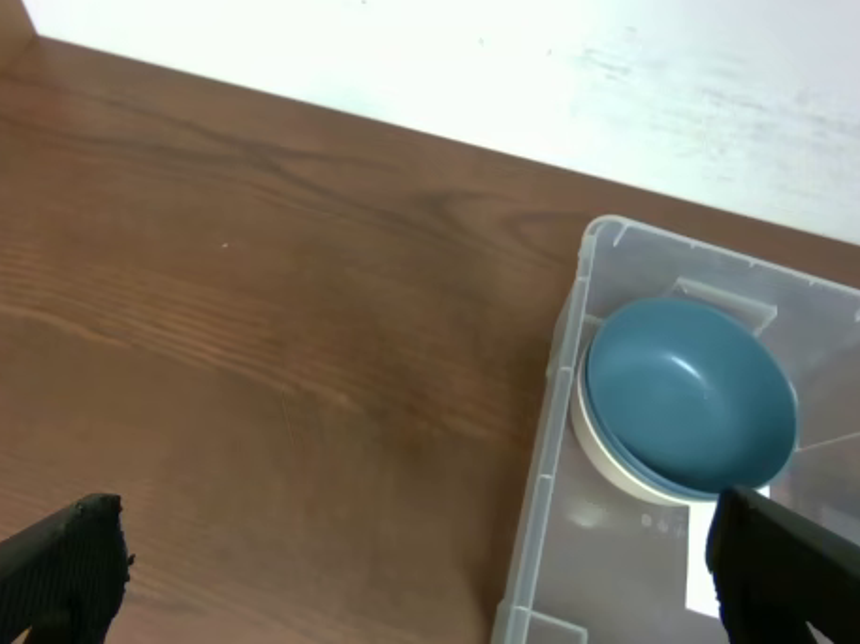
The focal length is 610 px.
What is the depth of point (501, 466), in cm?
53.0
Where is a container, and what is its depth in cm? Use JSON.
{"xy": [612, 584], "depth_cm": 48.5}
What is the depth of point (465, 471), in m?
0.525
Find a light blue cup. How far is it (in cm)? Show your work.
Pixel: (687, 400)
Endpoints: (685, 300), (685, 503)
Size in the image = 503 - 300 = 203 px
Physical size ≈ 16.0 cm
Distance = focal length · physical size / size in the image = 610 · 16.0 / 203 = 48.1 cm
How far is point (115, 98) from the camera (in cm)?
69.6
